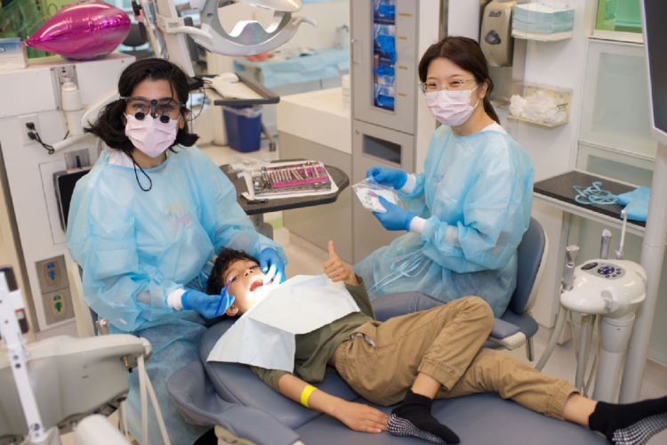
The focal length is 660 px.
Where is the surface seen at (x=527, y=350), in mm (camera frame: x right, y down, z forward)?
(642, 422, 2189)

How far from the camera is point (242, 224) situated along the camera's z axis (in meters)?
2.26

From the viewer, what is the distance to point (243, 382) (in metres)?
1.78

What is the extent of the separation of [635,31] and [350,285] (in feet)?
4.72

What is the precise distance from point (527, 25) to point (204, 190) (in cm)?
140

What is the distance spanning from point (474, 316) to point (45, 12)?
3135 mm

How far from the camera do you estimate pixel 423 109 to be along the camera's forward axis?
295cm

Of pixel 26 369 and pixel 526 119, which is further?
pixel 526 119

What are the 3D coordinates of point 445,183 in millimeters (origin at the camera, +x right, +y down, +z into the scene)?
(375, -130, 2229)

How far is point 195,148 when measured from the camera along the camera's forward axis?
2213 mm

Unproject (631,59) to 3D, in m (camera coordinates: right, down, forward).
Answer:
(1.11, -0.61, 2.47)

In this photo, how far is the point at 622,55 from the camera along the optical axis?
8.14 ft

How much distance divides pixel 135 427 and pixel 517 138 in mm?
1947

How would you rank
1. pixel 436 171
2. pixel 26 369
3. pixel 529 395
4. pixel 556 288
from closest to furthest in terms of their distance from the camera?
1. pixel 26 369
2. pixel 529 395
3. pixel 436 171
4. pixel 556 288

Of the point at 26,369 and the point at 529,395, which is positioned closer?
the point at 26,369

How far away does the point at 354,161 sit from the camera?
339cm

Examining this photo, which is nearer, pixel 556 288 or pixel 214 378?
pixel 214 378

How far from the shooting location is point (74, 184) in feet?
9.08

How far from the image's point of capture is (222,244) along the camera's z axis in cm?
223

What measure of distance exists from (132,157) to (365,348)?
91 cm

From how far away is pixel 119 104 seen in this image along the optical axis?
1.99 meters

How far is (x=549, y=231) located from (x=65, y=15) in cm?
219

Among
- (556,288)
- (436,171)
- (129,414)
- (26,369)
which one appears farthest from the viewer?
(556,288)
